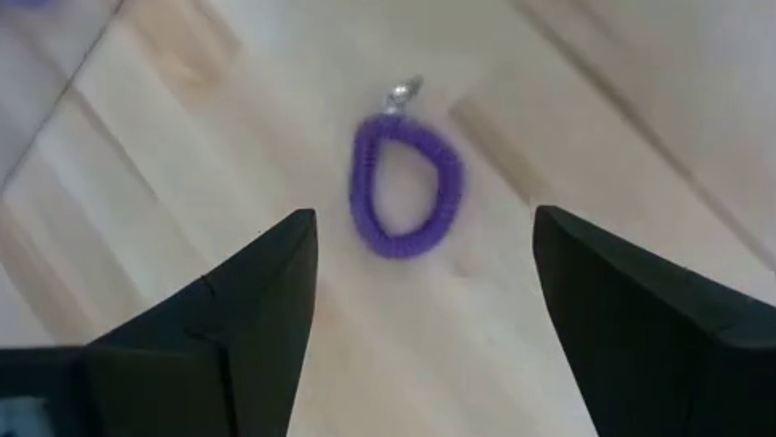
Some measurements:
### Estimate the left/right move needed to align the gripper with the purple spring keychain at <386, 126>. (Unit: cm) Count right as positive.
-1.1

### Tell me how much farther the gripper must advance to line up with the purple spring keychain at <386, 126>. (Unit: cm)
9.2

